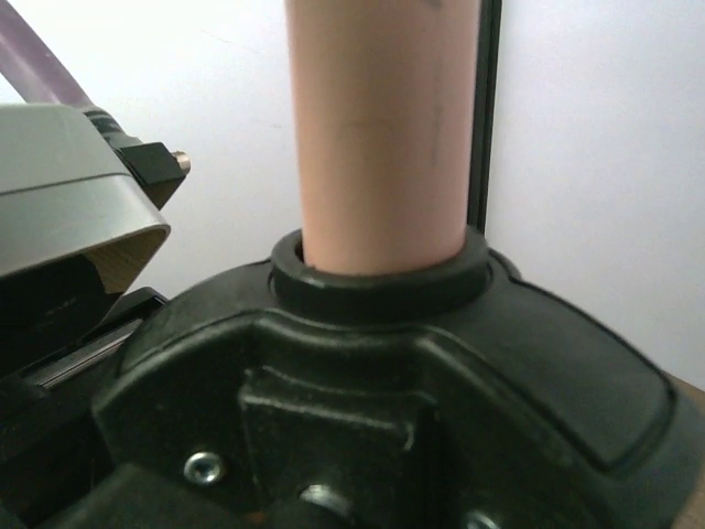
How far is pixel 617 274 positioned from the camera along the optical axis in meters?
0.563

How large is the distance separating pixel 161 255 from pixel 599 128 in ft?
1.952

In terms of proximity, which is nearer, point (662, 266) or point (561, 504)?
point (561, 504)

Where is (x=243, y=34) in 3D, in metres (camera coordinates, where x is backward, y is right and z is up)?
(-0.527, -0.131, 0.284)

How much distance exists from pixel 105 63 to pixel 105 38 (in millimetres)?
26

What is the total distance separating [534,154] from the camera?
64.1 centimetres

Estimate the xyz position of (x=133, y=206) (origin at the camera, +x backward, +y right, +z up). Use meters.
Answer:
(-0.062, -0.031, 0.008)

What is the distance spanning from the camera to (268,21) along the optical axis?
534mm

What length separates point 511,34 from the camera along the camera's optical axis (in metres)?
0.636

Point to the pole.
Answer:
[380, 132]

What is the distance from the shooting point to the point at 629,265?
1.788 ft

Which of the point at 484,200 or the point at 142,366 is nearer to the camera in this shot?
the point at 142,366

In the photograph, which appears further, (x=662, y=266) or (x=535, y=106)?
(x=535, y=106)

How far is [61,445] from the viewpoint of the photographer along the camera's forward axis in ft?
0.265

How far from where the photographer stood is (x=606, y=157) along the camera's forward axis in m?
0.543

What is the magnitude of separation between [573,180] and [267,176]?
426 mm

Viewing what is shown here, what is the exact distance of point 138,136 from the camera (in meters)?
0.512

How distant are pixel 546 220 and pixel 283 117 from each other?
1.362 ft

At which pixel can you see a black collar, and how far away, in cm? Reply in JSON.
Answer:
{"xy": [380, 289], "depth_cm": 5.7}
